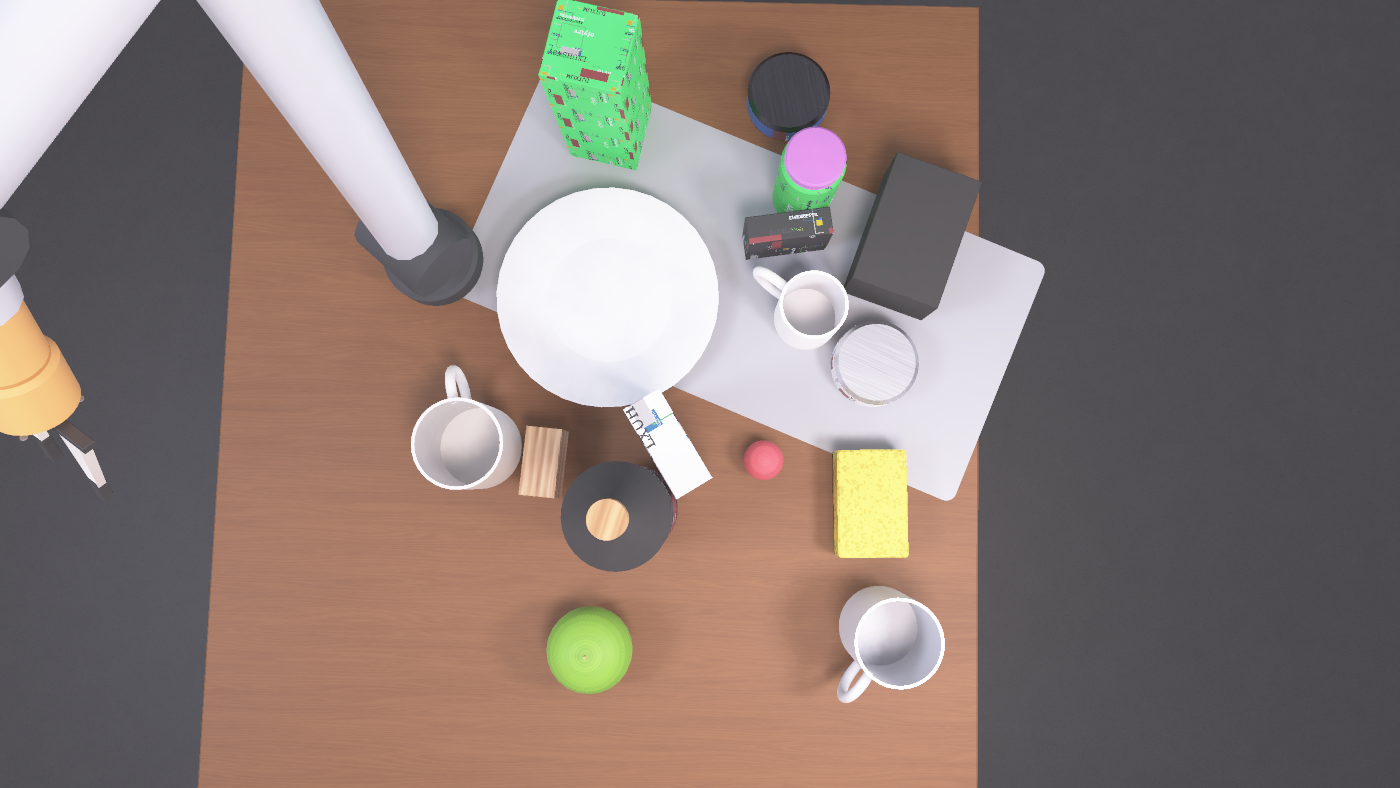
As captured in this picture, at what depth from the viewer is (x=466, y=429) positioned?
1.070m

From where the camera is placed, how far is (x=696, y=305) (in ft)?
3.506

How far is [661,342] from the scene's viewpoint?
1.074 m

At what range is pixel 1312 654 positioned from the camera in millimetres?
1924

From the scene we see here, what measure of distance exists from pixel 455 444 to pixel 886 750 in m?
0.533

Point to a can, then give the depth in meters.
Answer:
(874, 363), 1.042 meters

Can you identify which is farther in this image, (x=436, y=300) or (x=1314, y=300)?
(x=1314, y=300)

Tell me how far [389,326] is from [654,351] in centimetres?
27.6

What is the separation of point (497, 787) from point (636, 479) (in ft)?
1.391

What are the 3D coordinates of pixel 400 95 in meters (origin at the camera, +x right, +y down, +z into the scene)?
(-0.316, -0.315, 1.104)

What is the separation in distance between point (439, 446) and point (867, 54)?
606 mm

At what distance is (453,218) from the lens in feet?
3.465

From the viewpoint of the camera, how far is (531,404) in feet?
3.530

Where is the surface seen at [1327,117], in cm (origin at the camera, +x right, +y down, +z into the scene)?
(120.5, -53.1, 200.9)

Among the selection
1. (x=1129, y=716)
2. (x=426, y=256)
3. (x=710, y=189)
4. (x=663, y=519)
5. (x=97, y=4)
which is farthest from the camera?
(x=1129, y=716)

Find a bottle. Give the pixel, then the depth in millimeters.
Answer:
(618,515), 757 millimeters

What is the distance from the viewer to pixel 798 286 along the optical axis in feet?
3.475

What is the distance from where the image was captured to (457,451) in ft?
3.504

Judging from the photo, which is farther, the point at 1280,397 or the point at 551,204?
the point at 1280,397
